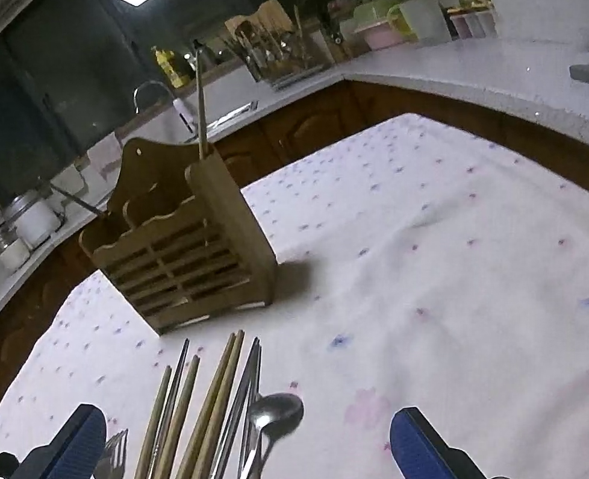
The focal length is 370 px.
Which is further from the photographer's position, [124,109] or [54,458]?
[124,109]

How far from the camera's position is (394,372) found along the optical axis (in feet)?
0.677

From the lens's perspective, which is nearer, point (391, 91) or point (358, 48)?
point (391, 91)

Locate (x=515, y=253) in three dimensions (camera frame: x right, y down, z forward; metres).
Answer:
(0.162, 0.003, 0.236)

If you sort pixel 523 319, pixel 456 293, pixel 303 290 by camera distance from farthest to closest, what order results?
pixel 303 290, pixel 456 293, pixel 523 319

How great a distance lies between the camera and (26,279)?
1212 mm

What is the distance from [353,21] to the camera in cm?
153.9

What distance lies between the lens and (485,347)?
18.9 centimetres

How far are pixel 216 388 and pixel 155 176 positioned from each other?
0.212m

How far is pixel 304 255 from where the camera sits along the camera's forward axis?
372 millimetres

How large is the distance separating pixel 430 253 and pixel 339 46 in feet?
5.085

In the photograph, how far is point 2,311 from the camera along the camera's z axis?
3.374ft

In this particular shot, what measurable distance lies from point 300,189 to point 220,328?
27.1cm

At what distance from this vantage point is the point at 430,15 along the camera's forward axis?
94.0 cm

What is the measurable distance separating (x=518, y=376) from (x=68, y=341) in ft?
1.883

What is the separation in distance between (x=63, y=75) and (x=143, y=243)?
214.6 centimetres

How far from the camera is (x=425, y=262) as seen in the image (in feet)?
0.904

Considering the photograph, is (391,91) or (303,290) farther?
(391,91)

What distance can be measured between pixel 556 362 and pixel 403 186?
0.270 metres

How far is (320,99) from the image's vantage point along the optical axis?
1.302 meters

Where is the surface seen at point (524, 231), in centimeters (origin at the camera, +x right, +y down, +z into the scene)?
(17.8, -1.4, 24.8)

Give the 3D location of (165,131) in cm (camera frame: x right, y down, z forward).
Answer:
(-64.9, -58.5, 181.2)

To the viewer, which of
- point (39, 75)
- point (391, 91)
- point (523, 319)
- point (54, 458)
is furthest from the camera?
point (39, 75)
